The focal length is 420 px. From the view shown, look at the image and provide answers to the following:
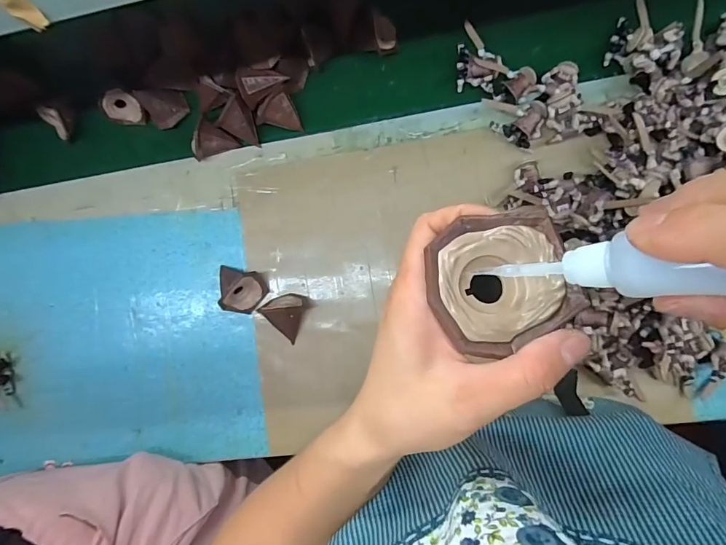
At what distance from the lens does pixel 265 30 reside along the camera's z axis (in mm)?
589

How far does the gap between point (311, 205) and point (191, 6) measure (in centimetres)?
30.8

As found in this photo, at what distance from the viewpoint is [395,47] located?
1.945ft

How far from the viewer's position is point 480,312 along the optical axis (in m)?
0.192

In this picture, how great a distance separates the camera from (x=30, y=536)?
0.406 meters

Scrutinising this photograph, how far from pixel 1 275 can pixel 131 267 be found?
0.744ft

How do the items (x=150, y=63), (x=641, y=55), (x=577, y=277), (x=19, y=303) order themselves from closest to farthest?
1. (x=577, y=277)
2. (x=641, y=55)
3. (x=150, y=63)
4. (x=19, y=303)

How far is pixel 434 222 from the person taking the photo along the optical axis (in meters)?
0.207

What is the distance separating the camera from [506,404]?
17.6 cm

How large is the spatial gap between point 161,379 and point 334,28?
565 mm

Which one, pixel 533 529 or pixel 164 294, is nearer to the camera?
pixel 533 529

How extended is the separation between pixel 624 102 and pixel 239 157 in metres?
0.506

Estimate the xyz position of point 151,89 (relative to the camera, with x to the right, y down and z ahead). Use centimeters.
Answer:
(-30.4, -26.3, 60.0)

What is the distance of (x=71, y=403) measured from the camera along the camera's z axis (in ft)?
2.075

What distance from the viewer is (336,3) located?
574 millimetres

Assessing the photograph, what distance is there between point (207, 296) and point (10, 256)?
13.57 inches

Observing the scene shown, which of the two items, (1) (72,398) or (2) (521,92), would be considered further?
(1) (72,398)

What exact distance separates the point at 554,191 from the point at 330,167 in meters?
0.289

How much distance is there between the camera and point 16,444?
0.666 metres

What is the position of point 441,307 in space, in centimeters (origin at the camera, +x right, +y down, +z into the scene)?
(3.5, 1.6, 19.1)

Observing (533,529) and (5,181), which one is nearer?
(533,529)

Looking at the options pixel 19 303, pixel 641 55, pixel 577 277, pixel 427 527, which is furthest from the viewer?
pixel 19 303

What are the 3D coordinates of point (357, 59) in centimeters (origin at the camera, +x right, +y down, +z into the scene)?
(-0.7, -30.3, 60.3)
